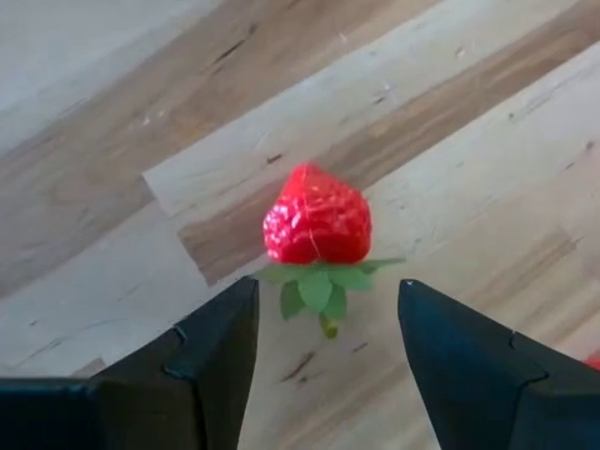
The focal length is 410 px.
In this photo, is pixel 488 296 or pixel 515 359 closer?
pixel 515 359

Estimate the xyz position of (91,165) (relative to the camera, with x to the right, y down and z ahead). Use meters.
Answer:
(-0.069, -0.020, 0.132)

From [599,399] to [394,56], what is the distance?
0.130 m

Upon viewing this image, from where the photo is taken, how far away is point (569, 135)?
0.149 meters

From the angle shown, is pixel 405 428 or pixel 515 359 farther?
pixel 405 428

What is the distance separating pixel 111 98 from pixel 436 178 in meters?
0.115

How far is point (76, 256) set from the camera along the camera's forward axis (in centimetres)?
12.7

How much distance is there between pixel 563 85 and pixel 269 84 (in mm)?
109

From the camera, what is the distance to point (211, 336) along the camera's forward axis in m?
0.070

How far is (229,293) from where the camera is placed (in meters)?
0.092

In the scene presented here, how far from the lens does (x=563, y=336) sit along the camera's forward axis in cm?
13.7

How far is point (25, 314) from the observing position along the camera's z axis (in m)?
0.123

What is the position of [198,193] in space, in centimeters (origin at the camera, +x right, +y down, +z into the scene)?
(-3.4, -1.1, 13.4)

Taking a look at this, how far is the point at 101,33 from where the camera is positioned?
13.9cm

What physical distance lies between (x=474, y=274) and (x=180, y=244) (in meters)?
0.099

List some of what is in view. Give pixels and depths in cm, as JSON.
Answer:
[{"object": "table", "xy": [488, 238], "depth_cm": 14.0}, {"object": "strawberry", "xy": [316, 215], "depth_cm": 10.9}]

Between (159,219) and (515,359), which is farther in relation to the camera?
(159,219)

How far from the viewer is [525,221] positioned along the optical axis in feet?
0.466
